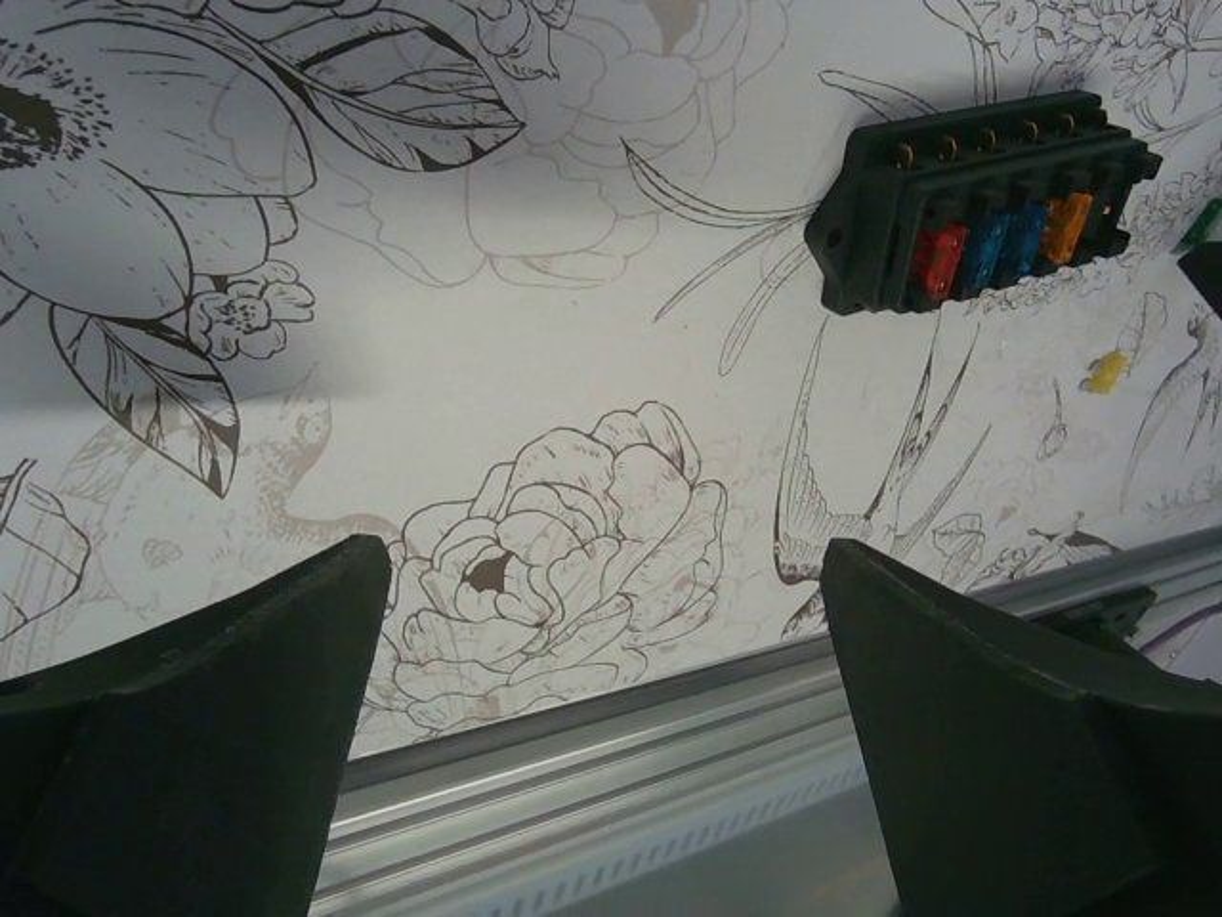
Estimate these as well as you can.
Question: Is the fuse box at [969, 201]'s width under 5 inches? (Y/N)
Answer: Y

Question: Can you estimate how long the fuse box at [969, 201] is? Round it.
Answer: 4 inches

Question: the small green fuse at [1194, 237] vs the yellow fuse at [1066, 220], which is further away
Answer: the small green fuse

